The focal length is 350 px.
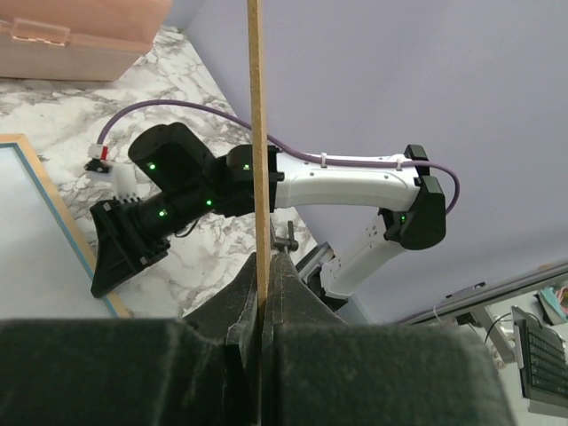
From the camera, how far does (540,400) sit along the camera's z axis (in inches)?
25.59

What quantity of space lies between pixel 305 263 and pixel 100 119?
1.829ft

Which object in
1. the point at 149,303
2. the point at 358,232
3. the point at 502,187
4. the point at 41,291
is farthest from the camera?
the point at 358,232

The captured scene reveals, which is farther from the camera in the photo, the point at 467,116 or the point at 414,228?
the point at 467,116

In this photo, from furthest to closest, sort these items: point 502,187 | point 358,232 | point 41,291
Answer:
point 358,232
point 502,187
point 41,291

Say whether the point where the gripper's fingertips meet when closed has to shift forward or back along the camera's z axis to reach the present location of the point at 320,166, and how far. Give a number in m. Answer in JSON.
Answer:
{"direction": "forward", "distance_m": 0.280}

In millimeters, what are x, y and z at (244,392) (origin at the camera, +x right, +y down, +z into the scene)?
(-7, 30, 60)

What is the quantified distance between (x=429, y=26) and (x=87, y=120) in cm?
70.6

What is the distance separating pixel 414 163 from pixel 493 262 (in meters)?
0.530

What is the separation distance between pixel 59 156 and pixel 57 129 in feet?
0.174

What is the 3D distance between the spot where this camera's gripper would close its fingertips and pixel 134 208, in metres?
0.332

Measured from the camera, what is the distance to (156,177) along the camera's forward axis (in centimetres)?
39.0

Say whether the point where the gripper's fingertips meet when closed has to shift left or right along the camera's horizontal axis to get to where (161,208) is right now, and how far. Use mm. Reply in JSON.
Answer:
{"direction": "left", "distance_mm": 144}

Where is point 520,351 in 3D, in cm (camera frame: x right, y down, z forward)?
(45.7, 26.3, 67.1)

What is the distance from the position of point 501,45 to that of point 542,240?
420 mm

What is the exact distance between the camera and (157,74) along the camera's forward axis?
31.59 inches

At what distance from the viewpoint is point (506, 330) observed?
33.49 inches

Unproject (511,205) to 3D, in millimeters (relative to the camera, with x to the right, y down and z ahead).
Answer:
(499, -26, 762)

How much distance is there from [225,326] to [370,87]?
851 millimetres

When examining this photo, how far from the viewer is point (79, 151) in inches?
21.93

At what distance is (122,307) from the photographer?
0.485m

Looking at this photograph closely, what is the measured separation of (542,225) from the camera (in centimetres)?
74.6

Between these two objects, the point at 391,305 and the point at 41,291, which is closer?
the point at 41,291

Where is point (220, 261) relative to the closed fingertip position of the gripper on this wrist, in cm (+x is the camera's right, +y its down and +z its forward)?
(-12.2, 6.7, 53.0)

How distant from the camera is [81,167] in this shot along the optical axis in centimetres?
54.6

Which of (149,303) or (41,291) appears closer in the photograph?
(41,291)

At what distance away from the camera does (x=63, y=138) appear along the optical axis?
0.545 metres
